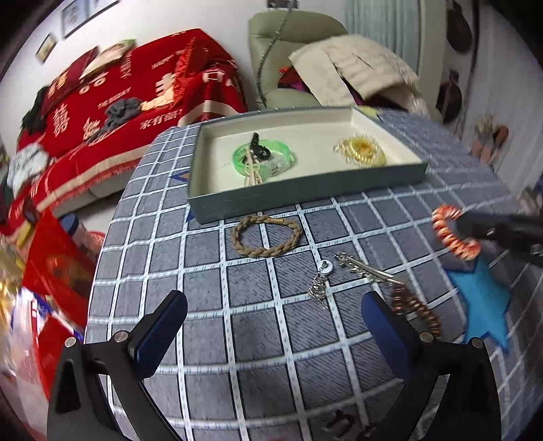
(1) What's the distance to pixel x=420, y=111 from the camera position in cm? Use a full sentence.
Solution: The distance between the camera and pixel x=420, y=111 comes out to 60.4 cm.
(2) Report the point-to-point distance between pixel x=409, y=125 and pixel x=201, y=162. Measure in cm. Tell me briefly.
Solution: The distance separating pixel x=409, y=125 and pixel x=201, y=162 is roughly 46.6 cm.
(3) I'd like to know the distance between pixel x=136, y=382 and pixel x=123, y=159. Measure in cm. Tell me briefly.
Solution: The distance from pixel x=136, y=382 to pixel x=123, y=159 is 113.1 cm.
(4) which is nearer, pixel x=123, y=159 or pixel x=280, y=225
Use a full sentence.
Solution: Weighing pixel x=123, y=159 against pixel x=280, y=225 for camera distance, the nearer is pixel x=280, y=225.
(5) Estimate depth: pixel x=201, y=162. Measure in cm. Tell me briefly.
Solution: From the lens, pixel x=201, y=162 is about 26.1 cm away.
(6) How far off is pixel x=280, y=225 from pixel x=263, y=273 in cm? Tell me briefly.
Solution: As the crow flies, pixel x=263, y=273 to pixel x=280, y=225 is 5.2 cm.
